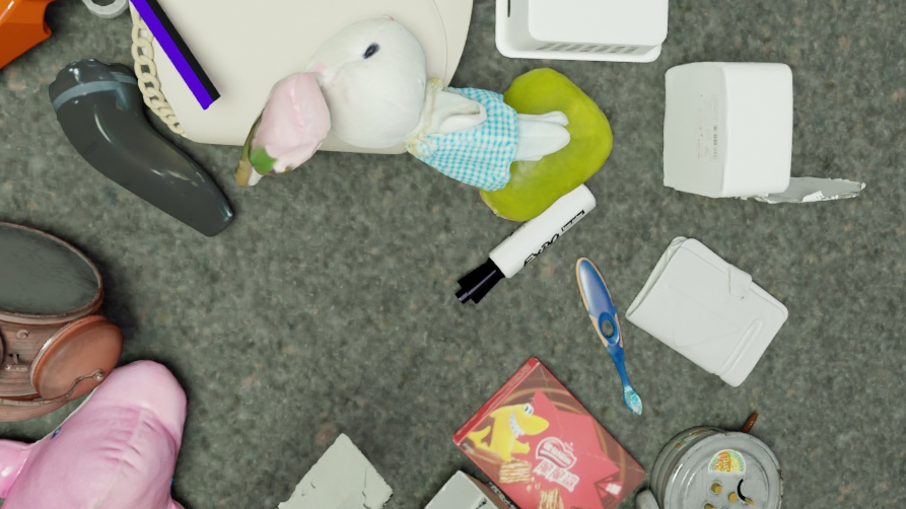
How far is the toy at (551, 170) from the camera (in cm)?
67.6
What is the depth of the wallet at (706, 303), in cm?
73.6
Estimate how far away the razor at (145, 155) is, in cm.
61.7
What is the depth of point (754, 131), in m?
0.636
